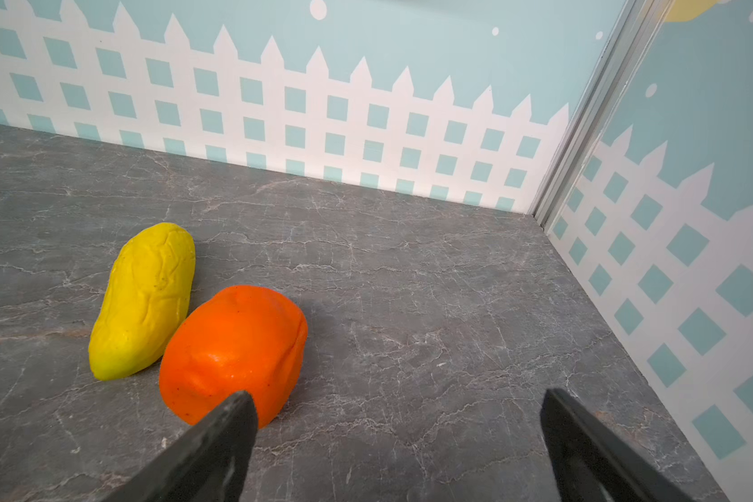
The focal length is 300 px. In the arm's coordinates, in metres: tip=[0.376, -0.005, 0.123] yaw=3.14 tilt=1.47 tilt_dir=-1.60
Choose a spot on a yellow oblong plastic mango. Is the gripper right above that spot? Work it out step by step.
Yellow oblong plastic mango: at (146, 302)
Going straight down, the gripper lands: below the picture
Gap right in the picture ≈ -0.146 m
Gap up in the picture ≈ 0.090 m
Picture right, in the arm's axes = (cos(yaw), sin(yaw)) = (cos(3.14), sin(3.14)) = (-1.000, 0.002)
Picture up, in the arm's axes = (-sin(yaw), cos(yaw)) = (-0.002, -1.000)
Move = gap right · picture right + gap up · picture up = -0.146 · (-1.000, 0.002) + 0.090 · (-0.002, -1.000) = (0.146, -0.090) m
Target = tip + move = (0.376, -0.005) + (0.146, -0.090) = (0.522, -0.095) m
Distance to move = √(0.146² + (-0.090)²) = 0.172 m
Lined up (within 0.02 m)? 0.172 ≥ 0.02, so no
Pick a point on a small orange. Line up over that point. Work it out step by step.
Small orange: at (236, 347)
Going straight down, the gripper lands: below the picture
Gap right in the picture ≈ -0.074 m
Gap up in the picture ≈ 0.053 m
Picture right, in the arm's axes = (cos(yaw), sin(yaw)) = (cos(3.14), sin(3.14)) = (-1.000, 0.002)
Picture up, in the arm's axes = (-sin(yaw), cos(yaw)) = (-0.002, -1.000)
Move = gap right · picture right + gap up · picture up = -0.074 · (-1.000, 0.002) + 0.053 · (-0.002, -1.000) = (0.074, -0.053) m
Target = tip + move = (0.376, -0.005) + (0.074, -0.053) = (0.450, -0.058) m
Distance to move = √(0.074² + (-0.053)²) = 0.091 m
Lined up before the move (within 0.02 m)? 0.091 ≥ 0.02, so no
